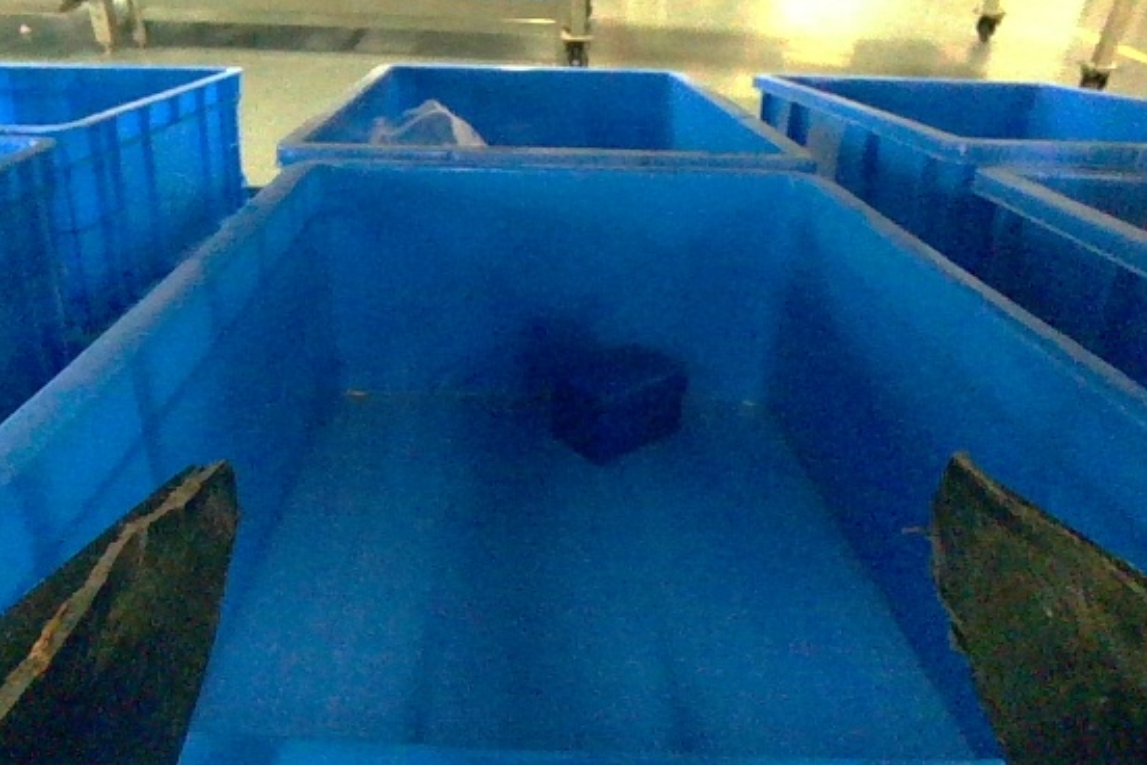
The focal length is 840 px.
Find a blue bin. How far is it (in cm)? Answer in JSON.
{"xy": [636, 117], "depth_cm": 95.2}
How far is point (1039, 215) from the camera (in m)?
0.449
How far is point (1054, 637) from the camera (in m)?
0.080
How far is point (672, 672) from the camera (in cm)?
35.5
